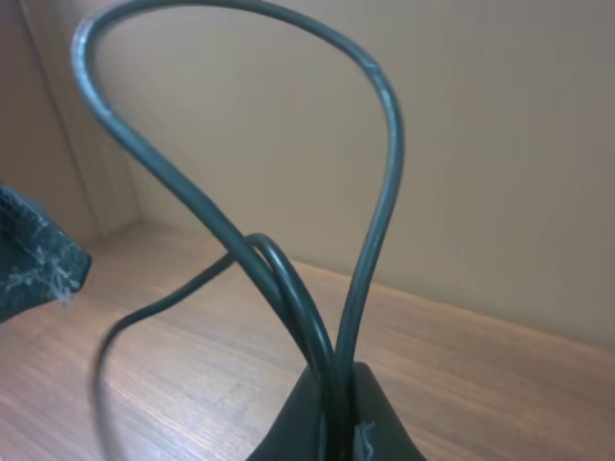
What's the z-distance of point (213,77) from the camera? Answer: Point (213,77) has a depth from the camera of 0.761m.
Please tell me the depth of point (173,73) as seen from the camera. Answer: Point (173,73) has a depth from the camera of 0.817m.
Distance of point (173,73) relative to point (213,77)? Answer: Point (213,77) and point (173,73) are 0.107m apart.
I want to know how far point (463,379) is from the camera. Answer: The distance between the lens and point (463,379) is 0.518m.
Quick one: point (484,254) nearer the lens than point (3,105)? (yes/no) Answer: yes
